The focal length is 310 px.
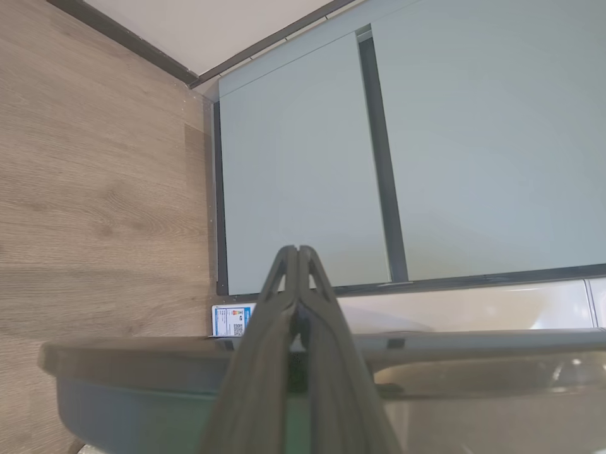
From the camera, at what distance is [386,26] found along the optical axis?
584mm

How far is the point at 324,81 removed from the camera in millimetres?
646

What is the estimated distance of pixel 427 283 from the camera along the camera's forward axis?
0.49 m

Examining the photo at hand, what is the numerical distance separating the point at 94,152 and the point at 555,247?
79.6 cm

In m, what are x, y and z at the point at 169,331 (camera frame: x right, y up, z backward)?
(-0.299, -0.235, -0.705)

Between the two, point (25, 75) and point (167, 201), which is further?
point (167, 201)

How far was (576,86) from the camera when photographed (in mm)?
421

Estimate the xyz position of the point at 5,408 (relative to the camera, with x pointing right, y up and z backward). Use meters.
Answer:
(-0.430, -0.264, -0.435)

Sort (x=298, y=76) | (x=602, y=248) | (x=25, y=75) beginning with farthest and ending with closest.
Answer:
(x=298, y=76) → (x=25, y=75) → (x=602, y=248)

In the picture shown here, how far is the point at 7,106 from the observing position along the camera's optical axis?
1.598 feet

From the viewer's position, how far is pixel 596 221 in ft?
1.29

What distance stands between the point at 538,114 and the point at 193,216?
0.74 metres

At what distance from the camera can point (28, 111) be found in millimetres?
514

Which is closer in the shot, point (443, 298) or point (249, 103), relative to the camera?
point (443, 298)

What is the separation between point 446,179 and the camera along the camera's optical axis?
0.50m

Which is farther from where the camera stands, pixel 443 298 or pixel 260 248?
pixel 260 248

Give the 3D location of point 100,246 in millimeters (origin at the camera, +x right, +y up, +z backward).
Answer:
(-387, -37, -594)

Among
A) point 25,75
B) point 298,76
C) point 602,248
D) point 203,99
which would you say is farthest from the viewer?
point 203,99

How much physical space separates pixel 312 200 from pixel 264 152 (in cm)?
17.6

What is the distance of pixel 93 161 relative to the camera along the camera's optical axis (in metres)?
0.60

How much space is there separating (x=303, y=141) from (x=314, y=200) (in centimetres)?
13.4

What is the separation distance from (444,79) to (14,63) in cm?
73.4

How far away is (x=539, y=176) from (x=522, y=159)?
1.32 inches
